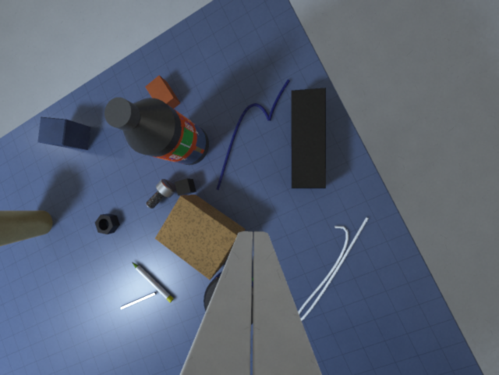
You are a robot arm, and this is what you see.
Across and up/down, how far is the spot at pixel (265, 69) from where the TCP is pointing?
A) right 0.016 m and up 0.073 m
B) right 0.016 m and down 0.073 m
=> A
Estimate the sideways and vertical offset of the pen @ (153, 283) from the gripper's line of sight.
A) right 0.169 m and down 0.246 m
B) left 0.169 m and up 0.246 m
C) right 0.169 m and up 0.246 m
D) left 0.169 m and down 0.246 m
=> D
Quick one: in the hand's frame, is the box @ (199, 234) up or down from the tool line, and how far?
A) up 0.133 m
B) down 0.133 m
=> B
